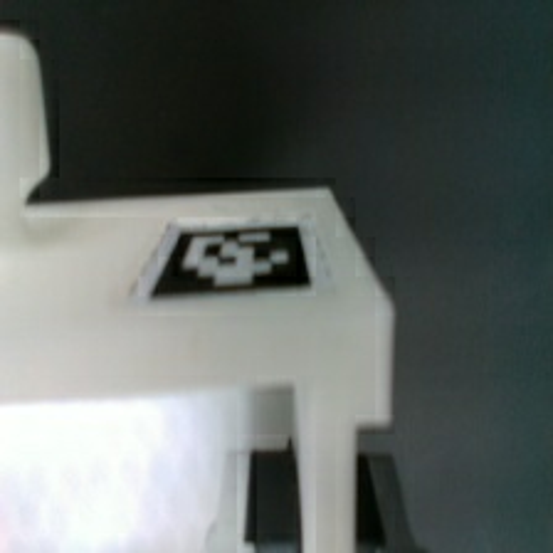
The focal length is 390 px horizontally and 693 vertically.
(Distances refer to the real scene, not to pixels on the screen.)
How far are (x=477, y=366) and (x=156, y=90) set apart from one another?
123 millimetres

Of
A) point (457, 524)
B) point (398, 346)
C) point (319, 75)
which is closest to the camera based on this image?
point (319, 75)

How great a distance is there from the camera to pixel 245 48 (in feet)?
0.371

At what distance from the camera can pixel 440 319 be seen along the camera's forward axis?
0.139 meters

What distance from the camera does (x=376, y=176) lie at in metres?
0.125

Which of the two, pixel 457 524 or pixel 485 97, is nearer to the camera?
pixel 485 97

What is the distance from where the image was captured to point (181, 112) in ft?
0.378

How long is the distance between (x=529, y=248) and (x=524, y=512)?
67 millimetres

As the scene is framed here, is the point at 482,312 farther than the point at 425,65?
Yes

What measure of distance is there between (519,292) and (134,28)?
0.136 m

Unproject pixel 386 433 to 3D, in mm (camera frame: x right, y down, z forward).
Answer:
(40, 34, 147)

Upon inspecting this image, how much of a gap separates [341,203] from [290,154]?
19 millimetres

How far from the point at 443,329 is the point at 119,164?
4.43 inches

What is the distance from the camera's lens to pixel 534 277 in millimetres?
139

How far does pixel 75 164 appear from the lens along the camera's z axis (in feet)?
0.380

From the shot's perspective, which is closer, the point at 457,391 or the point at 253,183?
the point at 253,183

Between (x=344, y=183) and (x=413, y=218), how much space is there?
0.025m

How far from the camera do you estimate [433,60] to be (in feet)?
0.392

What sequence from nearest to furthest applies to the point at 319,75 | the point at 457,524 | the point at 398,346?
the point at 319,75, the point at 398,346, the point at 457,524

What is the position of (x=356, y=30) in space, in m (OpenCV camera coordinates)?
(0.023, -0.040, 0.115)

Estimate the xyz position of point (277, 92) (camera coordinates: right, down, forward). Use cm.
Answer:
(-0.1, -3.0, 11.7)

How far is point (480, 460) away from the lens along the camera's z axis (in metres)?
0.154

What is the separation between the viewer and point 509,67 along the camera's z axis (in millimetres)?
122
